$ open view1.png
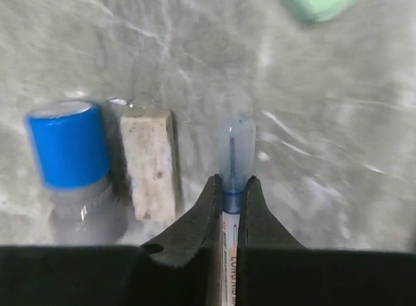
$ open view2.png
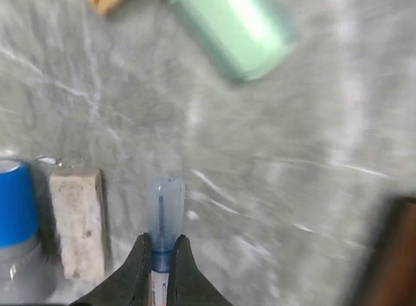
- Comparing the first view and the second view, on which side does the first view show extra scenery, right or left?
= left
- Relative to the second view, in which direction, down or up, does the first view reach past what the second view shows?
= down
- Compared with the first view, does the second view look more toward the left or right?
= right
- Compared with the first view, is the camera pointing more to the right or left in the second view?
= right
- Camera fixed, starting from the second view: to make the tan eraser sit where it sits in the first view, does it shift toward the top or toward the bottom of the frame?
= toward the top
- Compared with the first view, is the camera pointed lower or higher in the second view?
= higher
